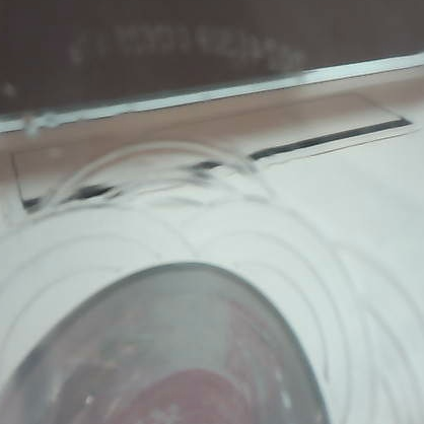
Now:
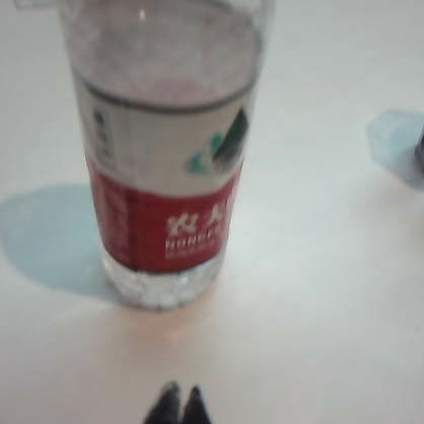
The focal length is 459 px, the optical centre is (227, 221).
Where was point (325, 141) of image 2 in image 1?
[402, 365]
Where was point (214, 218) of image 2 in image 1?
out of view
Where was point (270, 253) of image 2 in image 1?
out of view
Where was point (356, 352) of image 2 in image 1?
out of view
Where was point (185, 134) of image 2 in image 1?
out of view
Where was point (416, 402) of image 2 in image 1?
out of view
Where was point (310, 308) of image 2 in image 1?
out of view
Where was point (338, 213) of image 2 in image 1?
out of view
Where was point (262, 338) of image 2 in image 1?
out of view
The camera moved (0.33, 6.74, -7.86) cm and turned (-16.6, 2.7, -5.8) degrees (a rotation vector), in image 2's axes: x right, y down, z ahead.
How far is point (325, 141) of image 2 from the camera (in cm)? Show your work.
In image 1: (402, 365)
Lens distortion: small
Without the rotation = (402, 365) rotated by (16.6, -2.7, 5.8) degrees = (362, 241)
Shift in y = 241 − 141 = 100 px
Pixels from centre = 241 − 221 = 20 px
Depth = (focal length × move down − pixels from centre × move ahead) / shift = (459 × 6.74 − 20 × (-7.86)) / 100 = (3093.66 − (-157.2)) / 100 = 3250.86 / 100 = 32.5 cm
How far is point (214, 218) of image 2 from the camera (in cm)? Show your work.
In image 1: out of view, so can't triangulate
Depth by eye ≈ 18.8 cm
